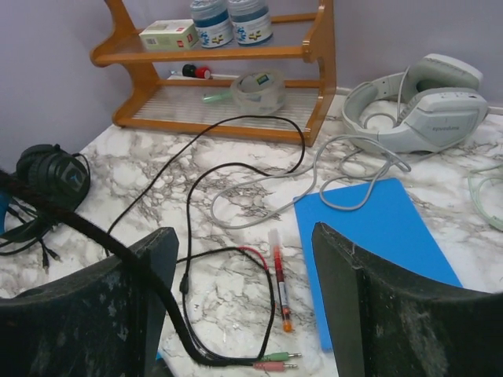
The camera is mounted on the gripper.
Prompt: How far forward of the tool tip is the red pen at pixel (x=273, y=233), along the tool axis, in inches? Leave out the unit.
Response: 6.4

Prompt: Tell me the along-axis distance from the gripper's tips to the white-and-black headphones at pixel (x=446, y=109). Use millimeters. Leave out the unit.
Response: 275

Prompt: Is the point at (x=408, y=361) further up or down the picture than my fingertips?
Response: Down

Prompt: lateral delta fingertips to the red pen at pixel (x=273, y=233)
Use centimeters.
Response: 3.5 right

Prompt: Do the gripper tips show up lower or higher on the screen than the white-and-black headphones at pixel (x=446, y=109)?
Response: Lower

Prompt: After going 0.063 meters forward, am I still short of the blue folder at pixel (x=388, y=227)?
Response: Yes

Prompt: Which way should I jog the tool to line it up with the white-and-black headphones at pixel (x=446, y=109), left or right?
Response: right

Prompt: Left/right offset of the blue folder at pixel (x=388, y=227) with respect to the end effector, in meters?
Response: 0.184 right

